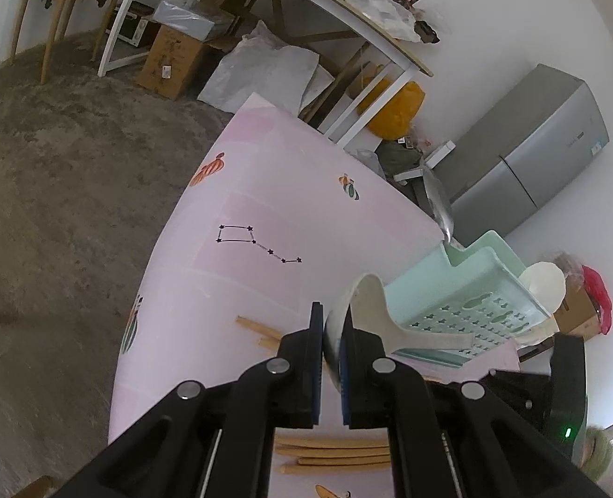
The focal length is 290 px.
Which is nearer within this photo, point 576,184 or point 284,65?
point 284,65

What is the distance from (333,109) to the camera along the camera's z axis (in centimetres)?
157.1

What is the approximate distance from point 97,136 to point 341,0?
884mm

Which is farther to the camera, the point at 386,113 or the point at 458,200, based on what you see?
the point at 458,200

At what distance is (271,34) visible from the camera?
112.8 cm

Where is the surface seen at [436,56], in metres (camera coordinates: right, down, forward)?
(0.908, -1.393, 1.566)

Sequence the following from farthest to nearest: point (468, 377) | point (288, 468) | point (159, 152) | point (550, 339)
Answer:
point (550, 339) → point (159, 152) → point (468, 377) → point (288, 468)

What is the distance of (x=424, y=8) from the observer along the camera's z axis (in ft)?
4.049

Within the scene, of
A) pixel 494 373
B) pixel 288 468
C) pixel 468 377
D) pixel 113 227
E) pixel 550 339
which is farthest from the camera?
pixel 550 339

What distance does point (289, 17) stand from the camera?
4.774ft

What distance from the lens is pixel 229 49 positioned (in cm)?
95.2

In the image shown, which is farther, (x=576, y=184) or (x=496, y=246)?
(x=576, y=184)

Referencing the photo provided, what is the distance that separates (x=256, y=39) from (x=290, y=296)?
121.2 centimetres

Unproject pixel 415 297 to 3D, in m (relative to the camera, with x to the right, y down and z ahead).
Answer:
(0.090, 0.041, 0.225)

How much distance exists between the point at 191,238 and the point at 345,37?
1.700 metres

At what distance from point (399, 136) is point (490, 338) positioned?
1.677 m

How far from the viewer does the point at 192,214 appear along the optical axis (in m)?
0.250

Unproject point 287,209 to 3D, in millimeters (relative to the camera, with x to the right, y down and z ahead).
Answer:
(-21, -41, 301)

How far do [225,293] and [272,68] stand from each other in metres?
1.315

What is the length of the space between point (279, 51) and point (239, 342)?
1.368 metres

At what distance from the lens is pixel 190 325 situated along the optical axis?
0.576 feet

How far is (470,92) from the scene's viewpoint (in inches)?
66.37

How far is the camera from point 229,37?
1056mm
